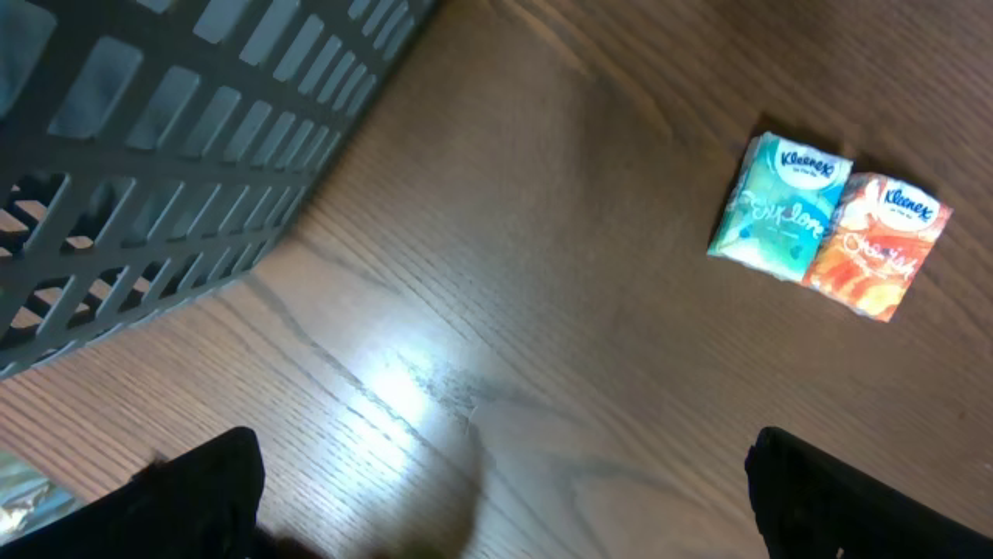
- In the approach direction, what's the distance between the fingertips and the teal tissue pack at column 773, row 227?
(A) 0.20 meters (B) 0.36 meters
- (A)
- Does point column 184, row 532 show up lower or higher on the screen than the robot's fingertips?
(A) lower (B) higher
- (A)
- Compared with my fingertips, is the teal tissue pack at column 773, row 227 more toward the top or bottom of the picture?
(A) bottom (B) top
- (B)
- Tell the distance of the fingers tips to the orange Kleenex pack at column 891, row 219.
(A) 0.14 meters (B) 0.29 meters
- (B)
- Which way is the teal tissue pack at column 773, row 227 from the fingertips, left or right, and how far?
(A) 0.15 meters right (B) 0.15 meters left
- (A)
